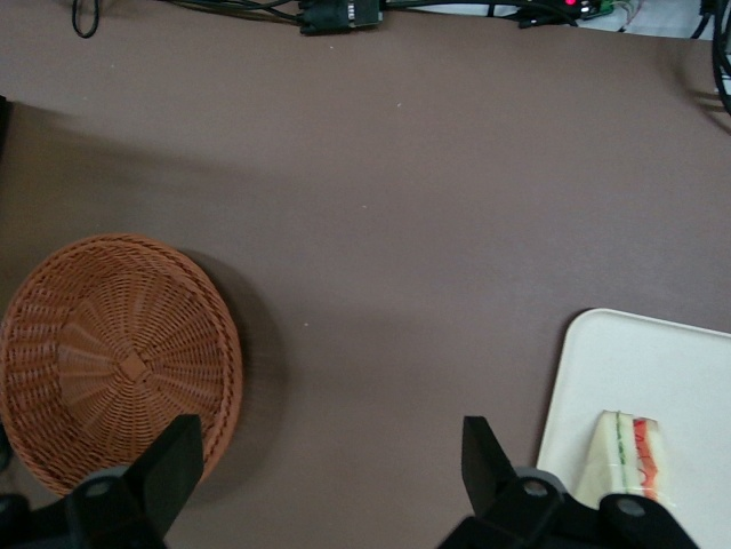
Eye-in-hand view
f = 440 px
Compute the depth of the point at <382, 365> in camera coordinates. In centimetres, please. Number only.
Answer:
46.8
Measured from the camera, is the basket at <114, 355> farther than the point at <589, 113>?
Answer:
Yes.
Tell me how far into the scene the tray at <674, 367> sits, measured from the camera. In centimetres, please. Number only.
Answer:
41.8
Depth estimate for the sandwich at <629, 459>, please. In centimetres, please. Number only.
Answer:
39.3
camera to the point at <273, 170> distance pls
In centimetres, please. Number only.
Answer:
49.3
